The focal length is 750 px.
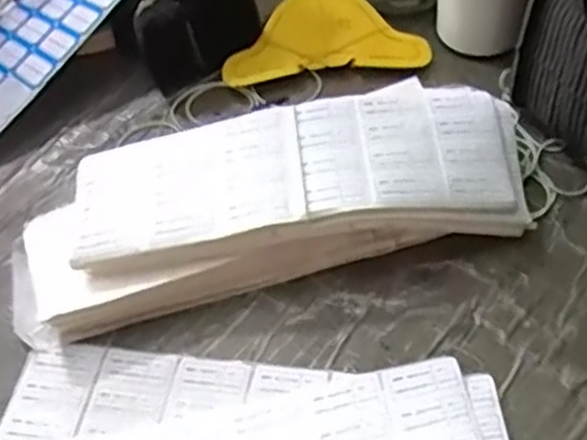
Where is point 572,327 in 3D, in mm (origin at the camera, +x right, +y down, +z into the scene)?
(153, 59, 401)

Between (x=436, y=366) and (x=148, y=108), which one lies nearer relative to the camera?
(x=436, y=366)

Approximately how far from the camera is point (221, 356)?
42.0 cm

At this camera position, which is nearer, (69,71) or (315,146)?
(315,146)

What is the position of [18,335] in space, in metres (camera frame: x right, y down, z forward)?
(-0.154, 0.065, 0.435)

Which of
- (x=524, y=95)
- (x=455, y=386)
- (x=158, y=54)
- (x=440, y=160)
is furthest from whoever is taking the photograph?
(x=158, y=54)

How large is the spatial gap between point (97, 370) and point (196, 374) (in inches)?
2.20

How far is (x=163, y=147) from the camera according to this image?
45.7 centimetres

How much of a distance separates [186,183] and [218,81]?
0.131 meters

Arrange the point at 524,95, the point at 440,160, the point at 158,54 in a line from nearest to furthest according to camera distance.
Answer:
1. the point at 440,160
2. the point at 524,95
3. the point at 158,54

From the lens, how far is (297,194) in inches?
16.46

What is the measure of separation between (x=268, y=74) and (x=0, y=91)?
0.189 metres

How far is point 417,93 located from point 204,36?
0.166 metres

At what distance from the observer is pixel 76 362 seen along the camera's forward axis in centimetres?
42.8

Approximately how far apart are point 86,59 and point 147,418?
0.898 feet

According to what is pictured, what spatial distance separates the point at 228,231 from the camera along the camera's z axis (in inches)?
16.40

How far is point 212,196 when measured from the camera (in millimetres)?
425

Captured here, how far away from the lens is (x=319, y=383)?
0.400 m

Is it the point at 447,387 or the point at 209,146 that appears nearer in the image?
the point at 447,387

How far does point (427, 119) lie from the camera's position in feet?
1.451

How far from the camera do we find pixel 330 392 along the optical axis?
1.293ft

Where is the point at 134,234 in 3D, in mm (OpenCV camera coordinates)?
(-87, 8, 421)

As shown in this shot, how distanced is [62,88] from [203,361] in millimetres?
237
